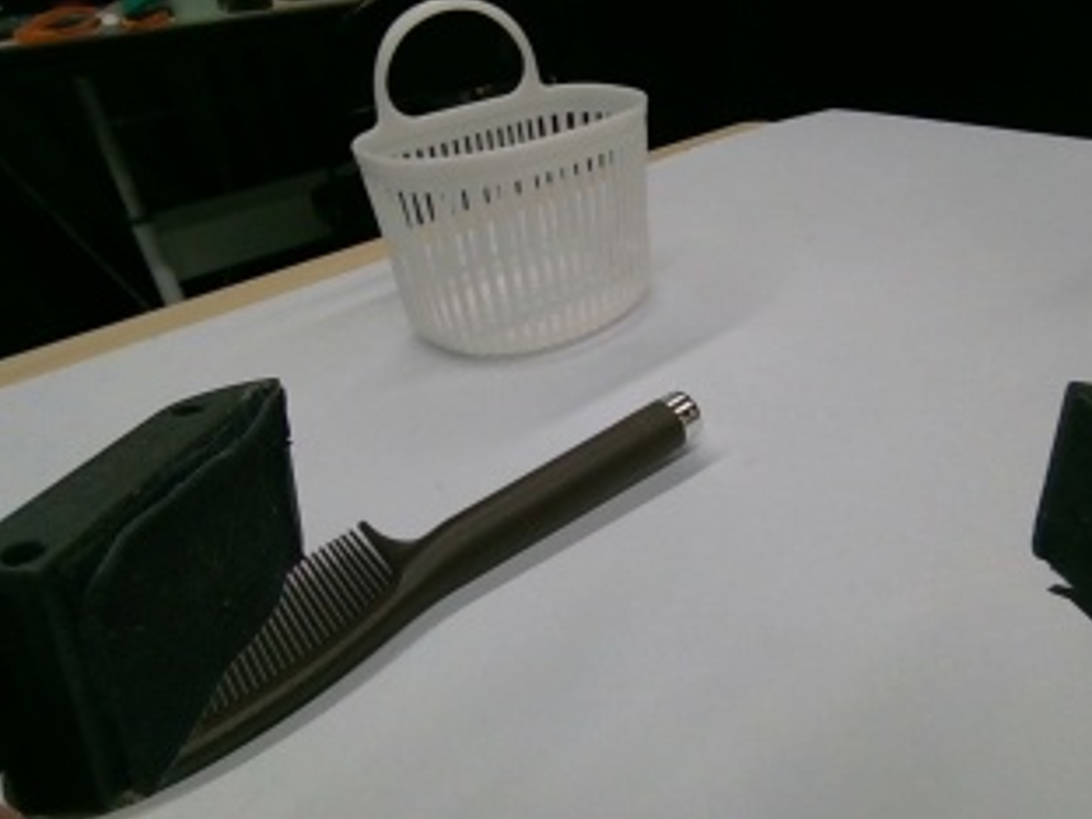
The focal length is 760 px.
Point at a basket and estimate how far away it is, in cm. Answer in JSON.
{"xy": [505, 176], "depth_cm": 29.4}
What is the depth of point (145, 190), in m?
1.44
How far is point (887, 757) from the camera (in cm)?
16.9
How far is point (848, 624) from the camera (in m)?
0.20
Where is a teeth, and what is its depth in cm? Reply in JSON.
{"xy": [341, 579], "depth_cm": 21.5}
